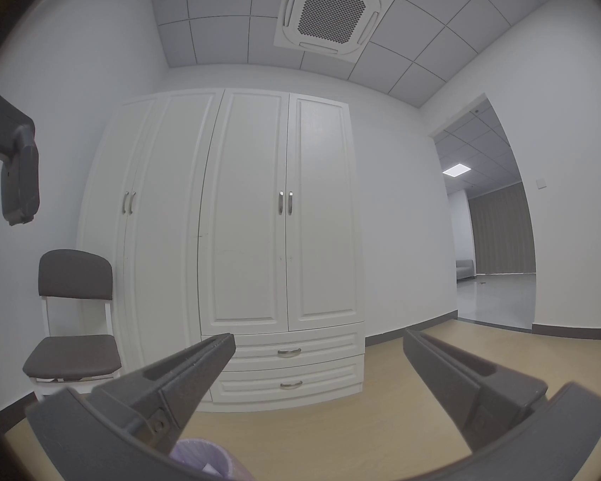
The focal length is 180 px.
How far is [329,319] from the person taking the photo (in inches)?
32.79

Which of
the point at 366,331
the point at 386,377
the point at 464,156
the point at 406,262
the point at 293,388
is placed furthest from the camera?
the point at 464,156

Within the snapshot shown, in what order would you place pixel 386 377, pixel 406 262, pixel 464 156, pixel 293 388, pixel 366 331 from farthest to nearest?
pixel 464 156 > pixel 406 262 > pixel 366 331 > pixel 386 377 > pixel 293 388

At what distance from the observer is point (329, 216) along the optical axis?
0.900 m

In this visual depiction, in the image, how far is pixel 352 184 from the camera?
3.126ft

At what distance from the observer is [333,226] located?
899 mm

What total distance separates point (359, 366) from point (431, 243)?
1579 mm

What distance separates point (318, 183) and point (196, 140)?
676 mm

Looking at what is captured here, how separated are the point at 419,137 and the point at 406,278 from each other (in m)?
1.839

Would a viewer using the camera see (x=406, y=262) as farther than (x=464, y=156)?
No

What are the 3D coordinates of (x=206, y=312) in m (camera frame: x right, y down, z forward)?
(-0.418, 0.314, 0.731)

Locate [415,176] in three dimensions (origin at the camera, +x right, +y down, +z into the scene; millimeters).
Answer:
(1296, -737, 1780)

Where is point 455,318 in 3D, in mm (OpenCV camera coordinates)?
(1861, 950, 1650)

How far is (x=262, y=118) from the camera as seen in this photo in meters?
0.897

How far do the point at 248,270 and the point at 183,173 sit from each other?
0.569 m

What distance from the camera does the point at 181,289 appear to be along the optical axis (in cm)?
72.1

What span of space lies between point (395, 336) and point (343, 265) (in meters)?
1.215

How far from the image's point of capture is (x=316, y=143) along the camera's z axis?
94.0 centimetres

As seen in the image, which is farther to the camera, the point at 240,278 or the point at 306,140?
the point at 306,140

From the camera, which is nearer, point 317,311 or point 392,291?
point 317,311

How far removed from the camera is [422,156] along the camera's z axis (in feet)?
6.122

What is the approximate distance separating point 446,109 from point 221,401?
3.469 metres

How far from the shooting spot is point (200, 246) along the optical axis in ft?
2.503
